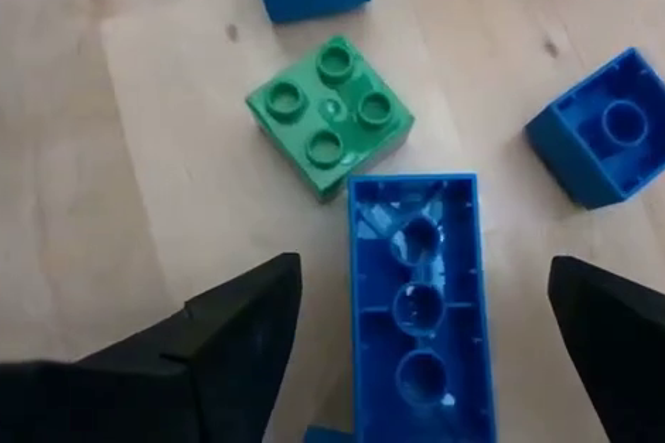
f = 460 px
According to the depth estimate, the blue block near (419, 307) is 98 mm from the camera.
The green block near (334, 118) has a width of 29 mm.
